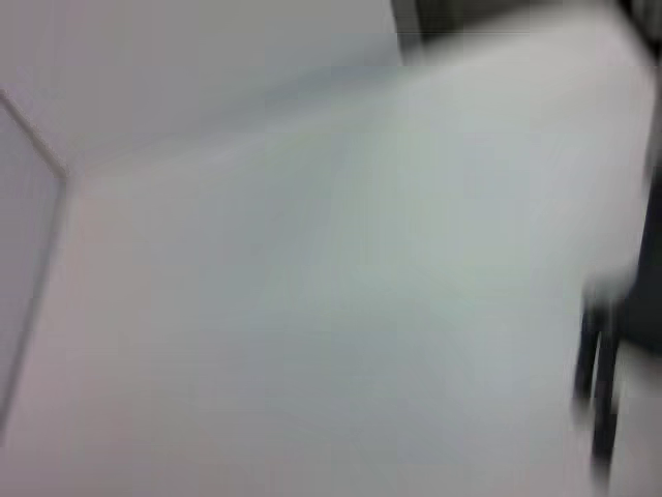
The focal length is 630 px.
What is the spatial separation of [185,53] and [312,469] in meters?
0.41

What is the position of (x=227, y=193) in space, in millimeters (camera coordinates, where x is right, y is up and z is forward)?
(-90, 54, 585)

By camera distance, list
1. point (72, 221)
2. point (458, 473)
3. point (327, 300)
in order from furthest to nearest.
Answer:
point (72, 221) > point (327, 300) > point (458, 473)

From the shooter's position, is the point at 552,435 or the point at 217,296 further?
the point at 217,296

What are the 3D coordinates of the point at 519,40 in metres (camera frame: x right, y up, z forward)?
(0.180, 0.194, 0.585)

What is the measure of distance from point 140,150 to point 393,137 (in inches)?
10.85

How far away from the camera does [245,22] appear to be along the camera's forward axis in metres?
0.60

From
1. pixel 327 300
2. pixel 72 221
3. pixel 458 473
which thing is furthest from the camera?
pixel 72 221

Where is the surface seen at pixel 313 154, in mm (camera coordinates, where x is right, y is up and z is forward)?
(-9, 89, 581)

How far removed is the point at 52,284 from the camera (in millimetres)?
579

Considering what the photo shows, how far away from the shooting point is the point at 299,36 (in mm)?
617

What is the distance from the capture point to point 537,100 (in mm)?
537

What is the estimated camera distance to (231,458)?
1.365ft

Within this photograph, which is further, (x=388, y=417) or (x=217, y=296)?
(x=217, y=296)

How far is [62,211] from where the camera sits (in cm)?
64.0

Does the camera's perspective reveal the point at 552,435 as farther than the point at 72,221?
No

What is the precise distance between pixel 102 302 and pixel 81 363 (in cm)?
5.8

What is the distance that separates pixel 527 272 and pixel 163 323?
0.28 meters

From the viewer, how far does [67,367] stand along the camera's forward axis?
1.692ft

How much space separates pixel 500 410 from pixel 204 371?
0.699 ft

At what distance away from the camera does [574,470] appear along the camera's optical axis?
1.137 ft

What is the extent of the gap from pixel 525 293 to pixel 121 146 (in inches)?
17.66

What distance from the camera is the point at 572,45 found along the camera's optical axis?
0.56 m
